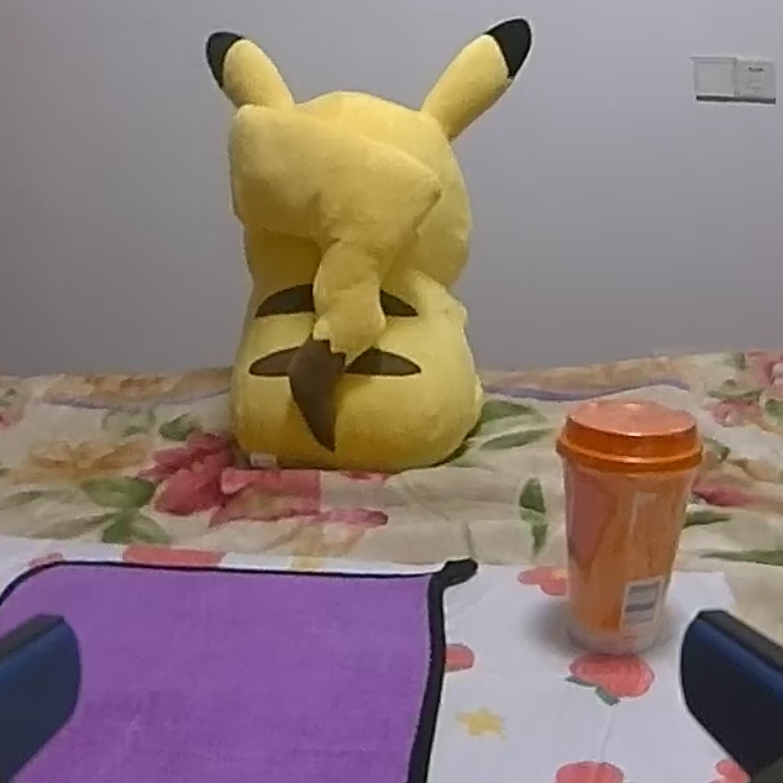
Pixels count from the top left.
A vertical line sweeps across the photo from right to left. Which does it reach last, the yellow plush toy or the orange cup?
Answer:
the yellow plush toy
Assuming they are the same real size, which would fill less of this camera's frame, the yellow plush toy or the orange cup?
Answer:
the yellow plush toy
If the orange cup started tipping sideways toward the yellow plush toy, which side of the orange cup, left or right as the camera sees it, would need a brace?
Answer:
left
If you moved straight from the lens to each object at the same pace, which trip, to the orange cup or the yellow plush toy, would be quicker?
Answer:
the orange cup
